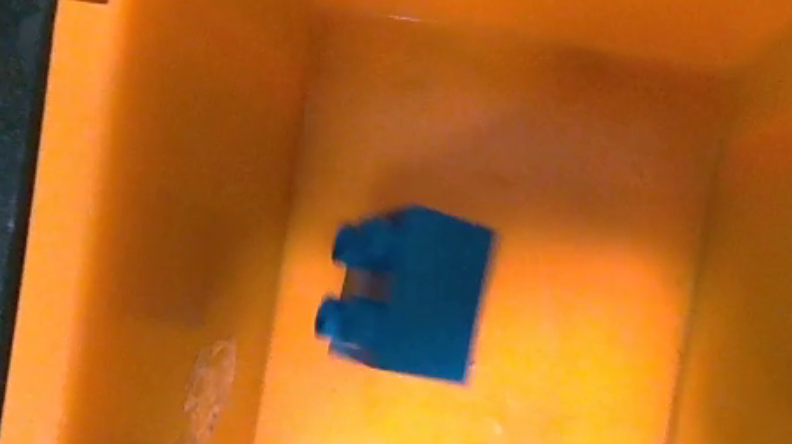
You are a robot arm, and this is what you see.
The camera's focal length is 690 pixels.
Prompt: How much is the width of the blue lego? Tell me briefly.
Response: 29 mm or so.

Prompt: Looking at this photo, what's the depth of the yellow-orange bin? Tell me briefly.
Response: I'd say 100 mm.

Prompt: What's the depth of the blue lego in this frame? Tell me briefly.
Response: The camera is 132 mm from the blue lego.

